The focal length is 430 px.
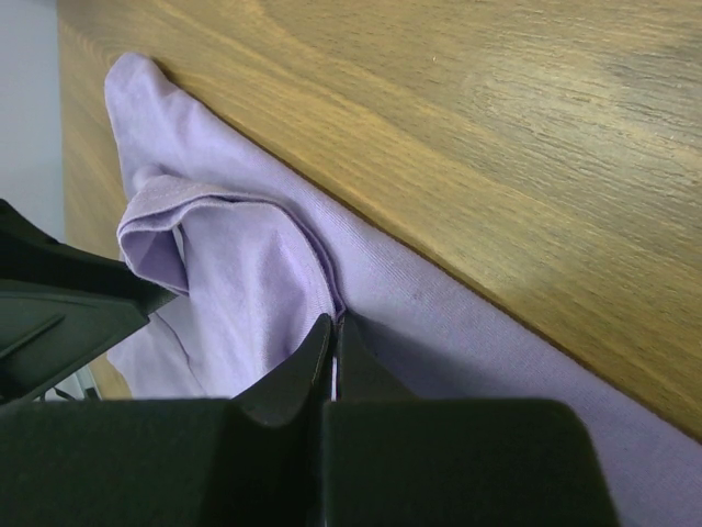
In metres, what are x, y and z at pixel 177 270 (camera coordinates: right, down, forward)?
(-0.088, 0.002, 0.212)

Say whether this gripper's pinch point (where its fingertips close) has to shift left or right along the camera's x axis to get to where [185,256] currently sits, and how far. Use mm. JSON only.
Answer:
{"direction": "left", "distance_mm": 78}

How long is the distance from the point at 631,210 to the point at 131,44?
1.069 ft

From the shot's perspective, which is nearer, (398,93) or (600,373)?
(600,373)

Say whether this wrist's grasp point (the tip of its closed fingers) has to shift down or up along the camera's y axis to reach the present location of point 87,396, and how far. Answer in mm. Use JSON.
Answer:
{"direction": "down", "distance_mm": 150}

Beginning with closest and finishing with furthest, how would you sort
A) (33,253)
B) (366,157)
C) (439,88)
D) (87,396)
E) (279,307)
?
(439,88), (366,157), (279,307), (33,253), (87,396)

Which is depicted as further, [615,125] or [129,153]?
[129,153]

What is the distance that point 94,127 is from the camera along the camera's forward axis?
387 mm

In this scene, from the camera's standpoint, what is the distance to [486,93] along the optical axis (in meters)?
0.109

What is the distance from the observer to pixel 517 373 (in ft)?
0.357

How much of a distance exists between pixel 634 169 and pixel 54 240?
0.275 meters

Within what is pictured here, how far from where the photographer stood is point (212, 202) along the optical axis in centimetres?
17.4

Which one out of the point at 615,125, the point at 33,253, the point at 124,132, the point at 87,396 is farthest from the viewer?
the point at 87,396

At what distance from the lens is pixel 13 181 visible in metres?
0.532

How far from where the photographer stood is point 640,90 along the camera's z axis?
0.085m

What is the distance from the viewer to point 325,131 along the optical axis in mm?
156

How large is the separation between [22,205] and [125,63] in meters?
0.429

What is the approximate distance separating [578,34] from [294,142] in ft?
0.350

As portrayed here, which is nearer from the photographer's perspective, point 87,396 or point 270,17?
point 270,17

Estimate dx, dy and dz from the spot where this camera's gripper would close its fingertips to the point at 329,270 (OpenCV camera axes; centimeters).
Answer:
(-0.3, -1.8, 0.3)

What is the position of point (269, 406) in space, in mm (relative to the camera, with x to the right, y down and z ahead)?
(-15, 24, 74)

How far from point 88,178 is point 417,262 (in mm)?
427

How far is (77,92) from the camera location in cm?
42.4

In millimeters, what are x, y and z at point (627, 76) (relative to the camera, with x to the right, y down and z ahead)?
(56, -39, 87)

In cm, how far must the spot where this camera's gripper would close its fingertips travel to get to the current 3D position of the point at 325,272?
1.8

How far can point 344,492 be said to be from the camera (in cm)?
3.0

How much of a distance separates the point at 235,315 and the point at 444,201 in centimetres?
11.6
